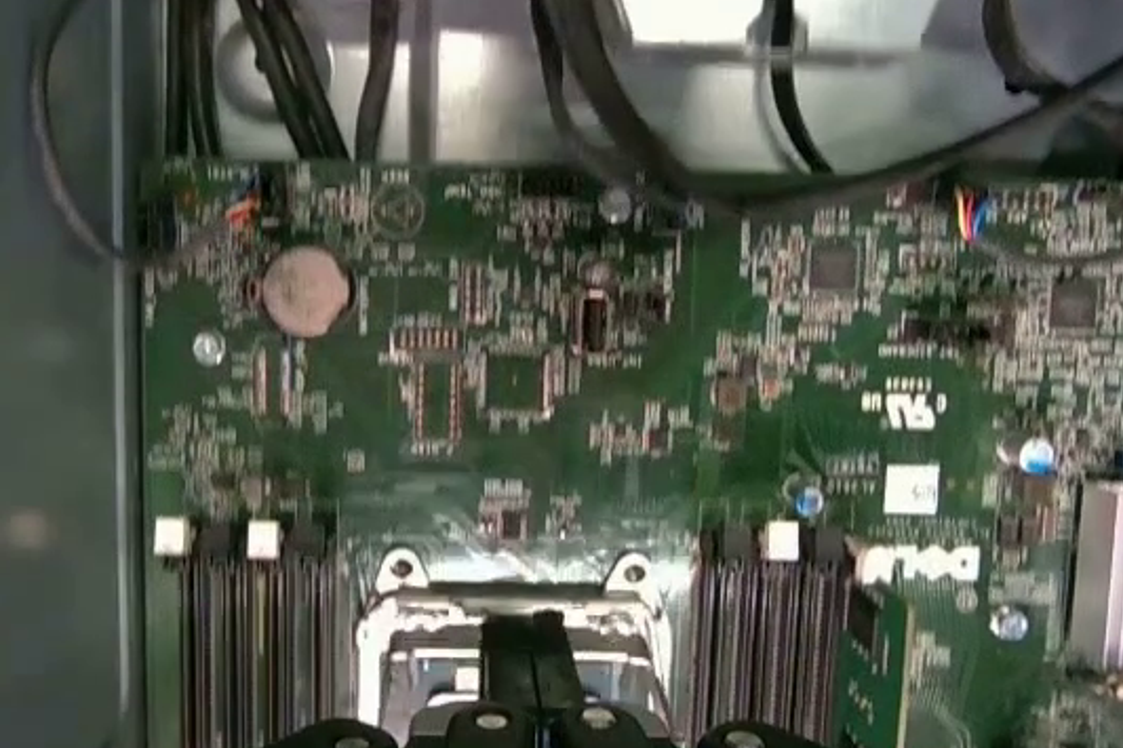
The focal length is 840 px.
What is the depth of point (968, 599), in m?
0.202
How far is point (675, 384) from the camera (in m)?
0.198
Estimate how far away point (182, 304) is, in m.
0.196
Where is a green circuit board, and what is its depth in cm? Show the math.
Position in the image: (504, 371)
Edges: (145, 280), (1072, 524)
Size in pixels = √((1072 - 145)² + (524 - 280)²) = 959 px
True size ≈ 23.0 cm
Depth = focal length · true size / size in pixels = 840 · 23.0 / 959 = 20.1 cm
